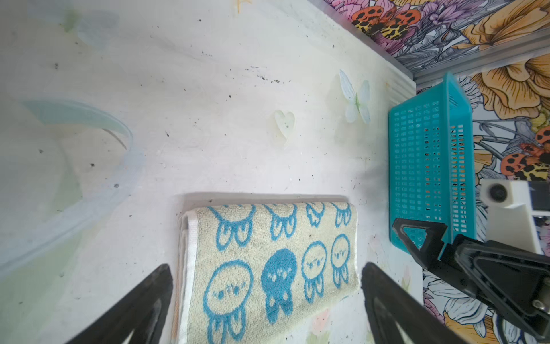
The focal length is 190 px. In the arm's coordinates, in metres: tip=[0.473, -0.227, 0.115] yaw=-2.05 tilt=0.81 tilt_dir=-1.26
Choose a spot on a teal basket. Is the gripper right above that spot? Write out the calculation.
Teal basket: pixel (432, 182)
Where the gripper would land: (206, 237)
Offset right in the image ~ 0.385 m
Offset up in the image ~ 0.039 m
Image right, in the arm's axes = (cos(yaw), sin(yaw)) = (cos(-2.05), sin(-2.05)) = (-0.461, -0.887)
Image up, in the arm's axes = (-sin(yaw), cos(yaw)) = (0.887, -0.461)
Move = offset right * image right + offset up * image up = 0.385 * (-0.461, -0.887) + 0.039 * (0.887, -0.461) = (-0.143, -0.359) m
New position = tip + move = (0.473, -0.227) + (-0.143, -0.359) = (0.330, -0.586) m
Distance to move = sqrt((-0.143)**2 + (-0.359)**2) = 0.386 m
Lined up (within 0.02 m)? 0.386 >= 0.02, so no
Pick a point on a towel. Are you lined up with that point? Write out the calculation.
Towel: pixel (268, 267)
Where the gripper would land: (206, 237)
Offset right in the image ~ 0.069 m
Offset up in the image ~ -0.041 m
Image right, in the arm's axes = (cos(yaw), sin(yaw)) = (cos(-2.05), sin(-2.05)) = (-0.461, -0.887)
Image up, in the arm's axes = (-sin(yaw), cos(yaw)) = (0.887, -0.461)
Move = offset right * image right + offset up * image up = 0.069 * (-0.461, -0.887) + (-0.041) * (0.887, -0.461) = (-0.068, -0.042) m
New position = tip + move = (0.473, -0.227) + (-0.068, -0.042) = (0.405, -0.269) m
Distance to move = sqrt((-0.068)**2 + (-0.042)**2) = 0.080 m
Lined up (within 0.02 m)? 0.080 >= 0.02, so no
